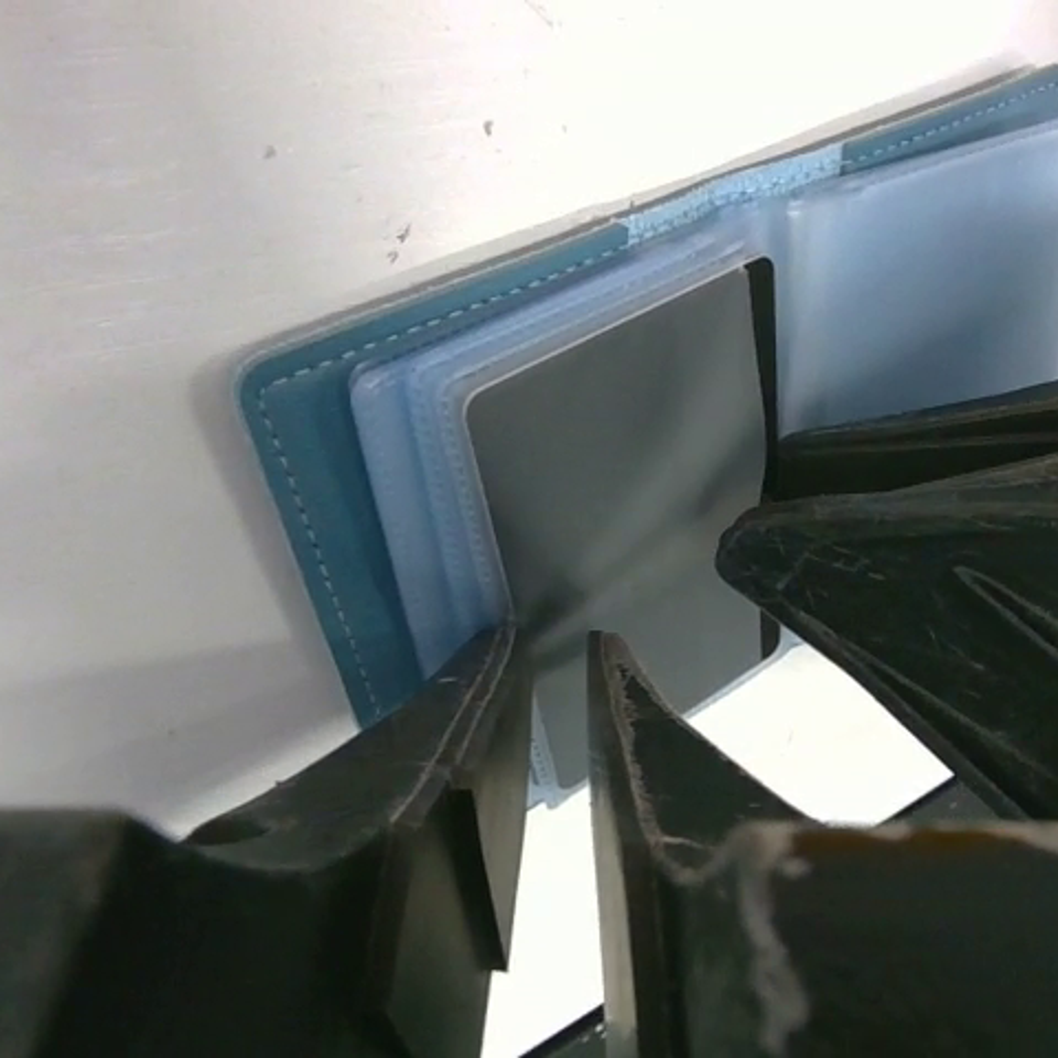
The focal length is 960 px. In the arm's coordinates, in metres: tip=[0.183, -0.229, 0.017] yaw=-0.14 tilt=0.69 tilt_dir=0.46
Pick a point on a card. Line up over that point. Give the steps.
Card: at (627, 486)
Spot straight below the gripper: (539, 634)
Offset right in the image ≈ 0.017 m
Offset up in the image ≈ 0.022 m
Image right, in the arm's axes = (cos(yaw), sin(yaw)) = (cos(-0.14), sin(-0.14)) = (0.990, -0.140)
Image up, in the arm's axes = (-sin(yaw), cos(yaw)) = (0.140, 0.990)
Move = offset right · image right + offset up · image up = 0.017 · (0.990, -0.140) + 0.022 · (0.140, 0.990) = (0.020, 0.019) m
Target = tip + move = (0.183, -0.229) + (0.020, 0.019) = (0.203, -0.210) m
Distance to move = √(0.020² + 0.019²) = 0.028 m
Already lined up (within 0.02 m)? 0.028 ≥ 0.02, so no
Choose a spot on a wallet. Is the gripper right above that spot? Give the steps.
Wallet: at (307, 508)
Spot straight below the gripper: (539, 634)
Offset right in the image ≈ -0.031 m
Offset up in the image ≈ 0.030 m
Image right, in the arm's axes = (cos(yaw), sin(yaw)) = (cos(-0.14), sin(-0.14)) = (0.990, -0.140)
Image up, in the arm's axes = (-sin(yaw), cos(yaw)) = (0.140, 0.990)
Move = offset right · image right + offset up · image up = -0.031 · (0.990, -0.140) + 0.030 · (0.140, 0.990) = (-0.026, 0.034) m
Target = tip + move = (0.183, -0.229) + (-0.026, 0.034) = (0.157, -0.195) m
Distance to move = √((-0.026)² + 0.034²) = 0.043 m
Lined up (within 0.02 m)? 0.043 ≥ 0.02, so no
